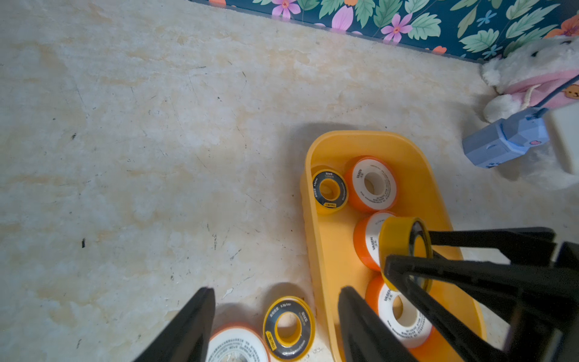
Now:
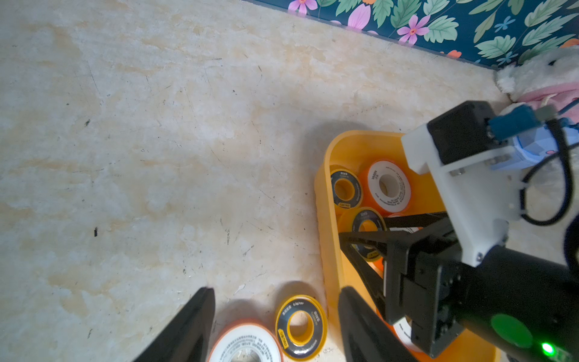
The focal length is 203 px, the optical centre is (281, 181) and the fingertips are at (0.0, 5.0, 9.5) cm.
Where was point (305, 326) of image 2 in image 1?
[293, 327]
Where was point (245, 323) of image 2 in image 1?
[232, 327]
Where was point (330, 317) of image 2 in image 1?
[319, 317]
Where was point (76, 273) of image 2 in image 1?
[64, 285]
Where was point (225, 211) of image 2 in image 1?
[212, 216]
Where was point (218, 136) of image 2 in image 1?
[203, 142]
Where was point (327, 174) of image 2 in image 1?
[309, 175]
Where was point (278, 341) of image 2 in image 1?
[266, 343]
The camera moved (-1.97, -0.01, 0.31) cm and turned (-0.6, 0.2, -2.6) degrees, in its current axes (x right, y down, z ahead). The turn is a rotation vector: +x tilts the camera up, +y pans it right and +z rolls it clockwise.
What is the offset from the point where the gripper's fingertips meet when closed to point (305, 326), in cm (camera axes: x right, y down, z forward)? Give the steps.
Same point in image 1: (293, 327)
Lens distortion: small
Corrected for the turn = (293, 327) rotated by (0.6, -0.2, 2.6) degrees = (286, 324)
Shift in x = 286 - 305 = -19 px
Pixels from centre = 286 - 281 = 5 px
Depth = (focal length * move right - pixels from centre * move ahead) / shift = (203 * (-1.97) - 5 * 0.31) / (-19) = (-399.91 - 1.55) / (-19) = -401.46 / (-19) = 21.1 cm
Right of the camera: about 2.5 cm
Down from the camera: about 14.2 cm
From the fingertips = (right, down, depth) - fingertips = (2.5, 14.2, 21.1) - (0.0, 5.0, 9.5) = (2.5, 9.2, 11.6) cm
Between the fingers? no
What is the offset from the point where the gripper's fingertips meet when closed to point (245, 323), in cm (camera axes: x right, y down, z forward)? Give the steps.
Same point in image 1: (232, 327)
Lens distortion: small
Corrected for the turn = (232, 327) rotated by (0.6, -0.2, 2.6) degrees = (225, 322)
Shift in x = 225 - 245 = -20 px
Pixels from centre = 225 - 281 = -56 px
Depth = (focal length * move right - pixels from centre * move ahead) / shift = (203 * (-1.97) - (-56) * 0.31) / (-20) = (-399.91 - (-17.36)) / (-20) = -382.55 / (-20) = 19.1 cm
Right of the camera: about -3.5 cm
Down from the camera: about 12.6 cm
From the fingertips = (right, down, depth) - fingertips = (-3.5, 12.6, 19.1) - (0.0, 5.0, 9.5) = (-3.5, 7.6, 9.6) cm
Between the fingers? no
